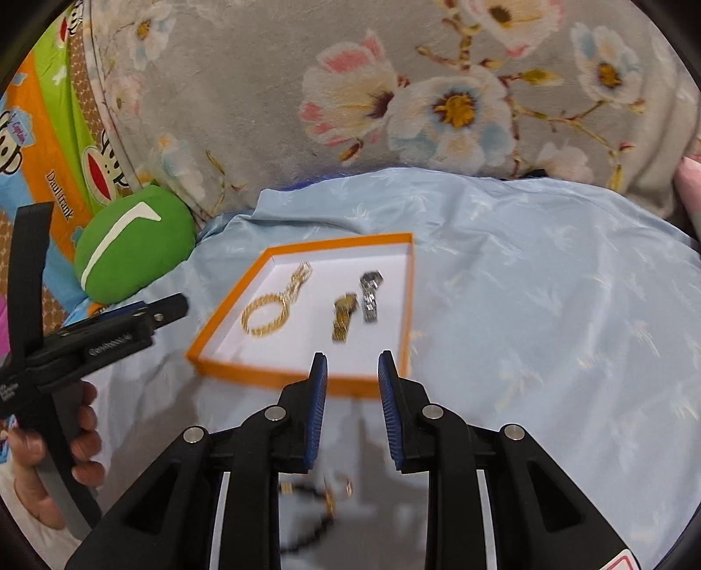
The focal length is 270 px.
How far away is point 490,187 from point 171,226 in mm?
650

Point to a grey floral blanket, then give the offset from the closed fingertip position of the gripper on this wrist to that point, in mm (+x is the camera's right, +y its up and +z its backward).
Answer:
[395, 88], offset (66, 357, -200)

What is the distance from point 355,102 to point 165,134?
425mm

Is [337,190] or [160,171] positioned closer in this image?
[337,190]

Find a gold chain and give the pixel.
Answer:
(299, 274)

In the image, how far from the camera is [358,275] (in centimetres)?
32.4

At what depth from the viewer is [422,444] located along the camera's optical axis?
6.6cm

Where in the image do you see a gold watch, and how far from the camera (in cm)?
(343,316), 26.2 cm

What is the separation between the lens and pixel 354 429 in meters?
0.176

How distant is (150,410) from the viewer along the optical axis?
212 mm

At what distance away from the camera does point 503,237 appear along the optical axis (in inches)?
11.53

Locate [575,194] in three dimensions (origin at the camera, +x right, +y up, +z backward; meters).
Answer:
(0.374, 0.168, -0.316)

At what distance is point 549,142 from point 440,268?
336 millimetres

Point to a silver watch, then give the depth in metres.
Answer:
(372, 295), 0.274 metres

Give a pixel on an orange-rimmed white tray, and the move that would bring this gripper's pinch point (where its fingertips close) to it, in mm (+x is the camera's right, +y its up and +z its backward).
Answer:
(409, 280), offset (57, 51, -143)

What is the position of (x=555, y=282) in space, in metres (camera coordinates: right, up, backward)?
(0.213, 0.013, -0.226)

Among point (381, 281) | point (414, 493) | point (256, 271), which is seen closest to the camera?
point (414, 493)

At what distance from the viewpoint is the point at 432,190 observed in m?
0.372

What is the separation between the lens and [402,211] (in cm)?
37.3

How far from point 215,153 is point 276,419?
57.0cm

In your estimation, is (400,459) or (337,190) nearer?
(400,459)

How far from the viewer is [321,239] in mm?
413

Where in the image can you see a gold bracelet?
(266, 314)
